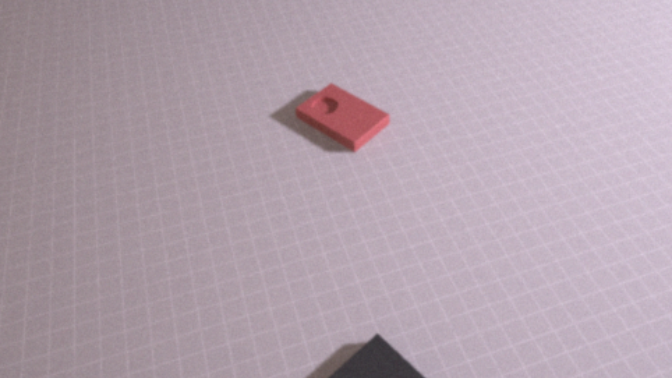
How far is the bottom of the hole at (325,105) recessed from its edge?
0.4 centimetres
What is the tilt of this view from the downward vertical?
42 degrees
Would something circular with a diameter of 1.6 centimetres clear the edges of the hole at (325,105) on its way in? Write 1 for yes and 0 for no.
1
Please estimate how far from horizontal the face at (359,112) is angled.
0 degrees
